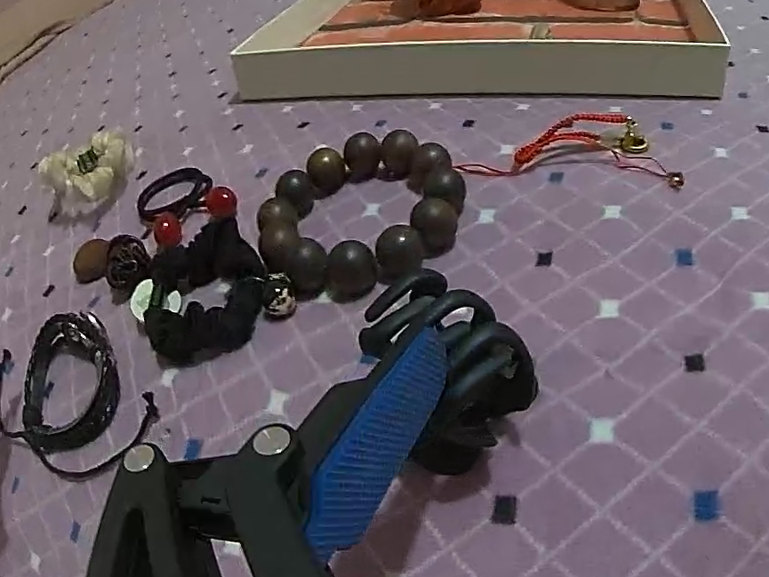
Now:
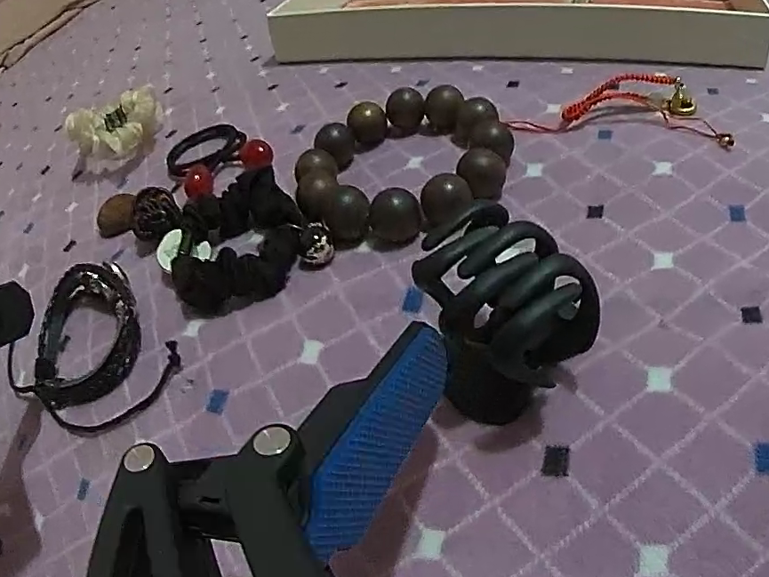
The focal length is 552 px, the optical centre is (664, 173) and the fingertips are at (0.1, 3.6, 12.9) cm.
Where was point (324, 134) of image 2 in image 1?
[285, 182]
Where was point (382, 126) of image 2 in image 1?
[340, 172]
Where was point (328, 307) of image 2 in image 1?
[291, 359]
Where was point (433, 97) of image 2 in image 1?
[388, 142]
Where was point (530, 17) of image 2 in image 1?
[487, 52]
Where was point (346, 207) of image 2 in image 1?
[304, 260]
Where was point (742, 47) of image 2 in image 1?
[698, 78]
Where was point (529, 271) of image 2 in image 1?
[467, 337]
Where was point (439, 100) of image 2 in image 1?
[394, 146]
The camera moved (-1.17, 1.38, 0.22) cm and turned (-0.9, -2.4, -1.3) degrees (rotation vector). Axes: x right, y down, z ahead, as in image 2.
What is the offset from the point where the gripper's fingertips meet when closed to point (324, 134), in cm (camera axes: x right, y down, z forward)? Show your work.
Same point in image 1: (285, 182)
Lens distortion: too large to triangulate
Estimated depth: about 20.2 cm
Right of the camera: about -14.5 cm
Down from the camera: about -1.6 cm
Offset = (right, down, depth) - fingertips = (-14.5, -1.6, 20.2) - (0.1, 3.6, 12.9) = (-14.6, -5.2, 7.3) cm
Between the fingers? no
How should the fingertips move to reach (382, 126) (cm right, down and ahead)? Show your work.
Same point in image 1: (340, 172)
Lens distortion: too large to triangulate
Estimated depth: about 22.1 cm
Right of the camera: about -12.5 cm
Down from the camera: about -2.1 cm
Offset = (right, down, depth) - fingertips = (-12.5, -2.1, 22.1) - (0.1, 3.6, 12.9) = (-12.6, -5.7, 9.2) cm
Between the fingers? no
